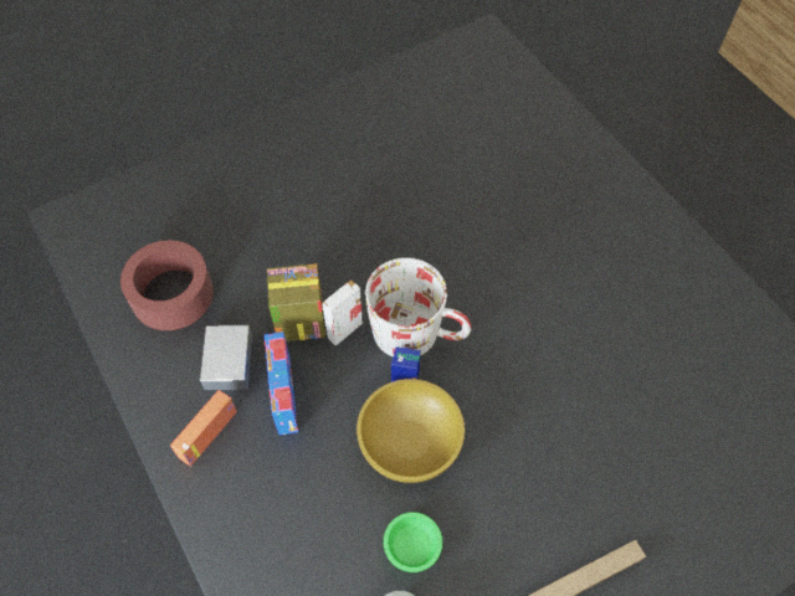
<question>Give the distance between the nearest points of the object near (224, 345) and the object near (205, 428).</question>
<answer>1.9 cm</answer>
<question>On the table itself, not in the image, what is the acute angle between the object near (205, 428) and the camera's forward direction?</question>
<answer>34°</answer>
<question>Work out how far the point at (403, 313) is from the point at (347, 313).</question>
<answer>8.8 cm</answer>
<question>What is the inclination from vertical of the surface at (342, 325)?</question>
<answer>0°</answer>
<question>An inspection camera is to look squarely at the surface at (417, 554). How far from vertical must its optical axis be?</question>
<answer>1°</answer>
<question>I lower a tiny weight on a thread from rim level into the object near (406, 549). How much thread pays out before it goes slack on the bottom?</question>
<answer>1.5 cm</answer>
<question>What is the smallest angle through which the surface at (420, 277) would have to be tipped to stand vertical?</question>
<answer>4°</answer>
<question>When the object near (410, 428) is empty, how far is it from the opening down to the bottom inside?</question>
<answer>3.8 cm</answer>
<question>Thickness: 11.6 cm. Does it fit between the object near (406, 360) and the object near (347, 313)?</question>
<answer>no</answer>
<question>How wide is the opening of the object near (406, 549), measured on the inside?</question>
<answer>5.5 cm</answer>
